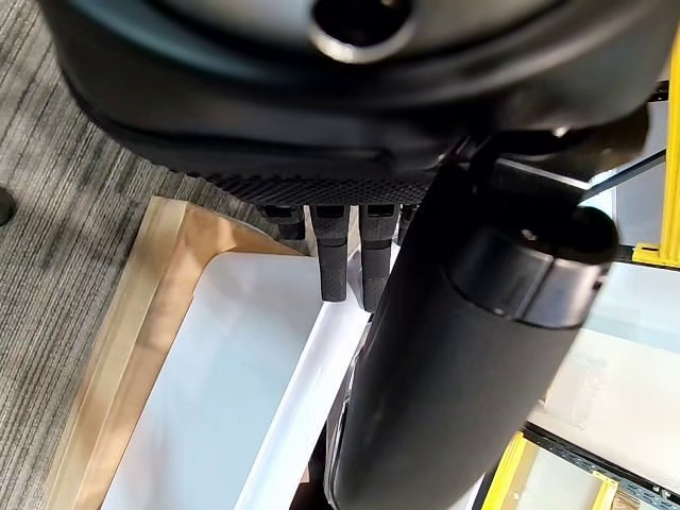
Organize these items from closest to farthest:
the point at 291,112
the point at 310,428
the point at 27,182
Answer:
the point at 291,112 → the point at 310,428 → the point at 27,182

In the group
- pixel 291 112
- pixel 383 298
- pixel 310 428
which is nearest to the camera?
pixel 291 112

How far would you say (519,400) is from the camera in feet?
0.21

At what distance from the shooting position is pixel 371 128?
0.162 ft

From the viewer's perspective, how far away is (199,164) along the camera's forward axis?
0.06 meters

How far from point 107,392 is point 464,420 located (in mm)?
493

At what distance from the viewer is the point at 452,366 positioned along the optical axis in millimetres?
60

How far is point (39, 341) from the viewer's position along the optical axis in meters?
0.45

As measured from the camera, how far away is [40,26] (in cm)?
38.0

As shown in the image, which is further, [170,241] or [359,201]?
[170,241]

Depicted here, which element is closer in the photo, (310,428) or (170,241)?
(310,428)

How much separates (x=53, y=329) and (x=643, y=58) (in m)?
0.64

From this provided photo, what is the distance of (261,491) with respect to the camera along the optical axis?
20.5 cm

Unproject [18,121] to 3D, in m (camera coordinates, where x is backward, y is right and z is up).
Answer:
(-0.387, -0.423, 0.187)

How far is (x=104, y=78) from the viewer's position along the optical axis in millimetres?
45

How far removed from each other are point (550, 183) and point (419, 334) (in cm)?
3.4

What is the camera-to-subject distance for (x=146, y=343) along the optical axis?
403 mm

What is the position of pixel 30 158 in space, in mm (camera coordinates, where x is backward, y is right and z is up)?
(-402, -420, 145)

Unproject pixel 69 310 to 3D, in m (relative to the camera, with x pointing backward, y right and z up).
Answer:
(-0.461, -0.416, -0.057)

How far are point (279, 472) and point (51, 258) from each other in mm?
463

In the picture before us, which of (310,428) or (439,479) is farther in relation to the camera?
(310,428)

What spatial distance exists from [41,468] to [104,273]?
311 millimetres

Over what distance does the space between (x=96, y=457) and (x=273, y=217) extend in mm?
461
